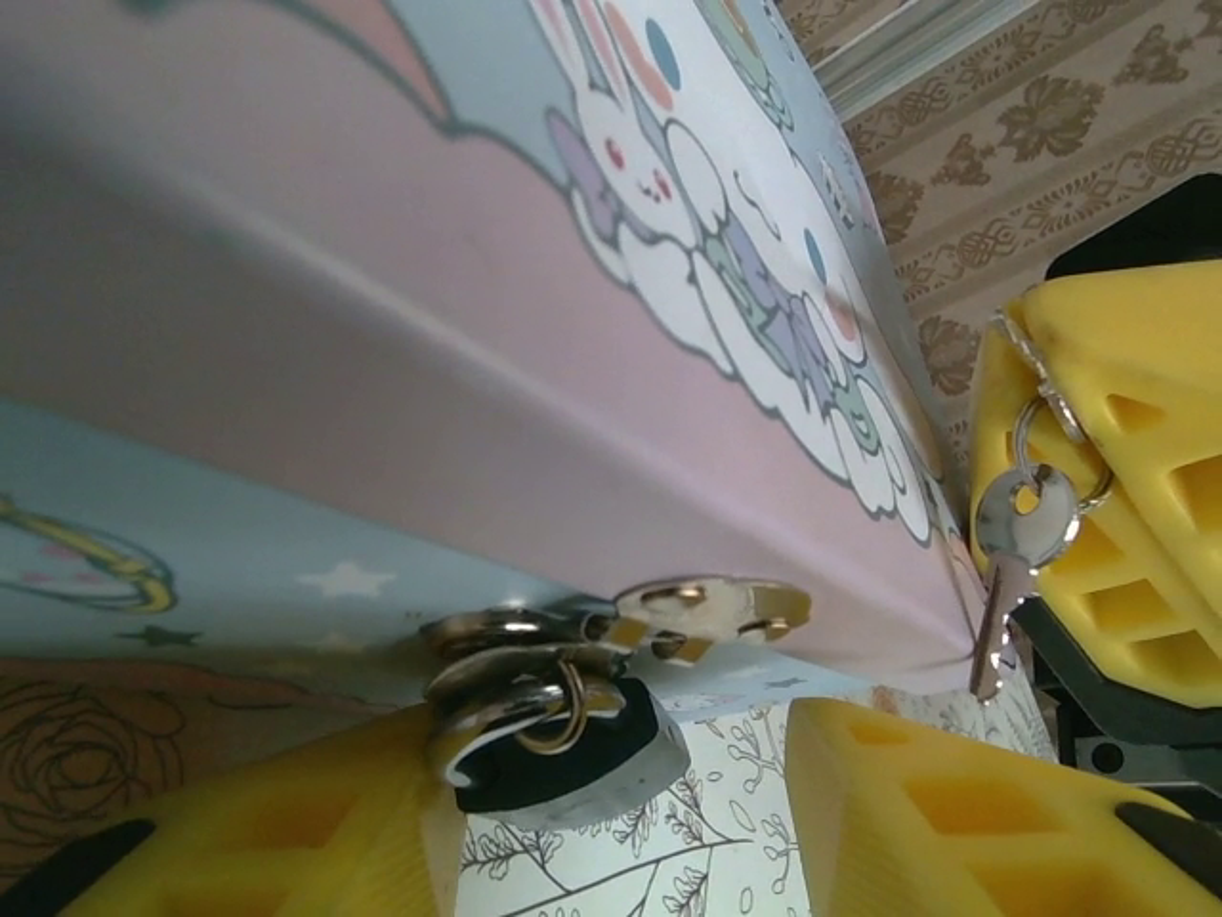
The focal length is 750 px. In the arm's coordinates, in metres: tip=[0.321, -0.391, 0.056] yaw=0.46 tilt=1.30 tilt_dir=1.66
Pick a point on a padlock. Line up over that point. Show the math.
Padlock: pixel (501, 684)
Where the gripper would land: (631, 732)
Gap right in the image ≈ -0.024 m
Gap up in the image ≈ -0.001 m
Image right, in the arm's axes = (cos(yaw), sin(yaw)) = (cos(0.46), sin(0.46)) = (0.896, 0.444)
Image up, in the arm's axes = (-sin(yaw), cos(yaw)) = (-0.444, 0.896)
Move = gap right * image right + gap up * image up = -0.024 * (0.896, 0.444) + (-0.001) * (-0.444, 0.896) = (-0.021, -0.012) m
Target = tip + move = (0.321, -0.391) + (-0.021, -0.012) = (0.300, -0.403) m
Distance to move = sqrt((-0.021)^2 + (-0.012)^2) = 0.024 m
Already lined up (within 0.02 m)? 0.024 >= 0.02, so no
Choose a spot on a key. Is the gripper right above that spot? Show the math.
Key: pixel (999, 556)
Where the gripper would land: (631, 732)
Gap right in the image ≈ 0.028 m
Gap up in the image ≈ 0.022 m
Image right, in the arm's axes = (cos(yaw), sin(yaw)) = (cos(0.46), sin(0.46)) = (0.896, 0.444)
Image up, in the arm's axes = (-sin(yaw), cos(yaw)) = (-0.444, 0.896)
Move = gap right * image right + gap up * image up = 0.028 * (0.896, 0.444) + 0.022 * (-0.444, 0.896) = (0.015, 0.032) m
Target = tip + move = (0.321, -0.391) + (0.015, 0.032) = (0.336, -0.359) m
Distance to move = sqrt(0.015^2 + 0.032^2) = 0.035 m
Lined up (within 0.02 m)? 0.035 >= 0.02, so no
